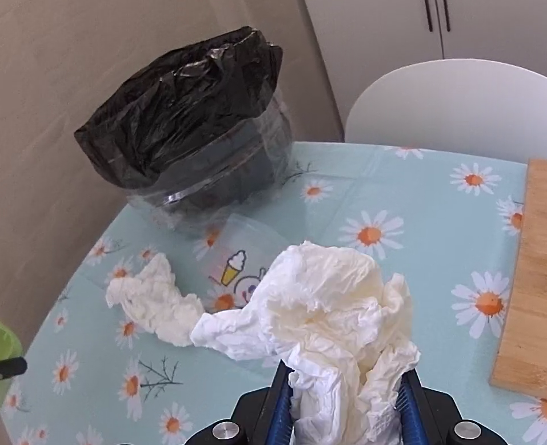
Input: depth check: the point at <181, 278> vs the point at <145, 321>, which is farther
Output: the point at <181, 278>
Input: the depth at the point at <122, 69>? Round it.
Output: roughly 0.73 m
Input: the point at <542, 264> further from lens than the point at <351, 353>
Answer yes or no.
Output: yes
Input: what depth is the point at <150, 235> at
Round it.
Output: roughly 0.49 m
Input: How far is the point at <459, 229> from me, looking through this camera? Round it.
Output: roughly 0.29 m
Input: Compute the norm of the vector from the point at <150, 235> to the point at <181, 278>. Round it.
Output: roughly 0.13 m
